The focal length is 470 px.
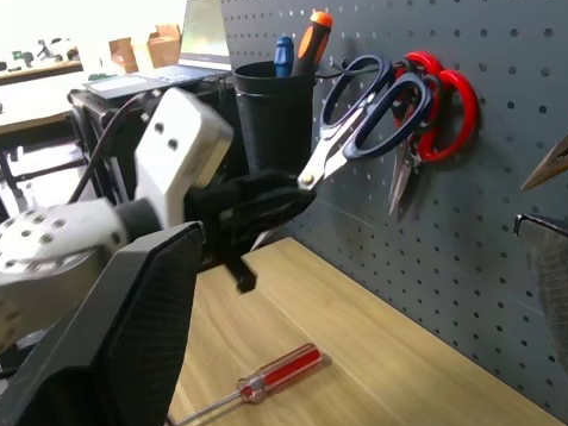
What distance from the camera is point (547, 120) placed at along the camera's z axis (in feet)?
0.929

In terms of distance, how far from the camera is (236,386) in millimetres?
452

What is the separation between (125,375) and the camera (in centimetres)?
7.0

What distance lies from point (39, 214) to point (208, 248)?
0.095 m

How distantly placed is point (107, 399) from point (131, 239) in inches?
8.43

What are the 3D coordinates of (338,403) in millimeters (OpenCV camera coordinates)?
(49, 169, 418)

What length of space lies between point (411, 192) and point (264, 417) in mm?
239

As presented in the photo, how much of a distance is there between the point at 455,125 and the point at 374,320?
243 millimetres

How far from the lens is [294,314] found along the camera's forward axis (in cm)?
54.0

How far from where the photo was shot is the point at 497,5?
28.5cm

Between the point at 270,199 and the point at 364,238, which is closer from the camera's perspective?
the point at 270,199

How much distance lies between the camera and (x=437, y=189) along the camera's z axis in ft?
1.283

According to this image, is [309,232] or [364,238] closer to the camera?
[364,238]

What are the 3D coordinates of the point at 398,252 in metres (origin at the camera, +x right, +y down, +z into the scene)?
(0.116, 0.041, 0.475)

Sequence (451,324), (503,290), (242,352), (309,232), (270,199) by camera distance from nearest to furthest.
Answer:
(270,199) → (503,290) → (451,324) → (242,352) → (309,232)

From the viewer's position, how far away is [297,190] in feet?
1.082

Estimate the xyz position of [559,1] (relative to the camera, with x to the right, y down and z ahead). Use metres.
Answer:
(0.156, -0.120, 0.252)

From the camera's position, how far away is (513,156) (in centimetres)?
31.4

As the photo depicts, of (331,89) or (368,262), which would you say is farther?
(368,262)

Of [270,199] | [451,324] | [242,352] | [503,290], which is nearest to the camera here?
[270,199]

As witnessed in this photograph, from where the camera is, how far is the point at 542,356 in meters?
0.354

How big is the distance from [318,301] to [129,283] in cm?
49.2

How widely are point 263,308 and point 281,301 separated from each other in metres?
0.023
